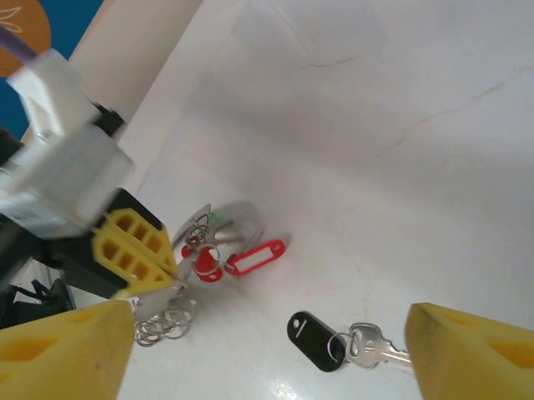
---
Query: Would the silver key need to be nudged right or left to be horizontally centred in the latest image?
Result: left
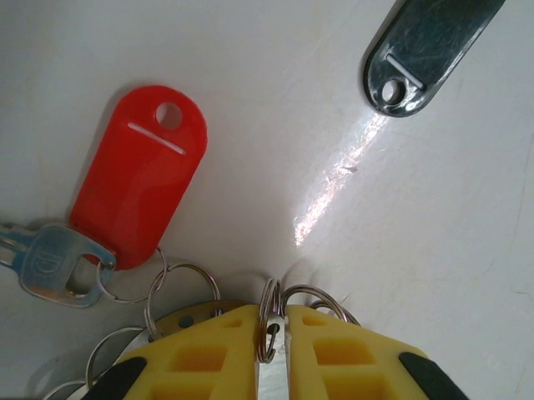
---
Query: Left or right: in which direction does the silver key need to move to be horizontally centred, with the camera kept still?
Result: right
